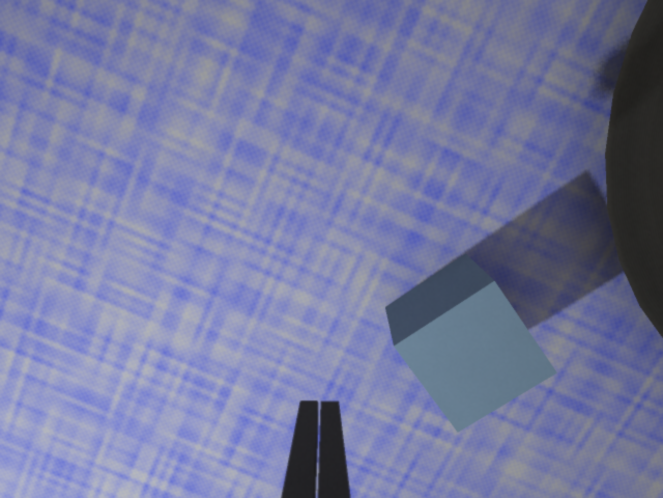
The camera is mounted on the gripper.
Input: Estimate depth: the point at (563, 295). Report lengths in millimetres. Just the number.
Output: 234
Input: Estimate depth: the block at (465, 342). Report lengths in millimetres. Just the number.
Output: 191
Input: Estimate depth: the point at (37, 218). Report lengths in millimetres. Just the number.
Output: 235
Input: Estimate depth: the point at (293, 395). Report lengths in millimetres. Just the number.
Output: 251
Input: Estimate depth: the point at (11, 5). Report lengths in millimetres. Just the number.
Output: 214
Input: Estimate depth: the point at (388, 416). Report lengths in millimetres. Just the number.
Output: 251
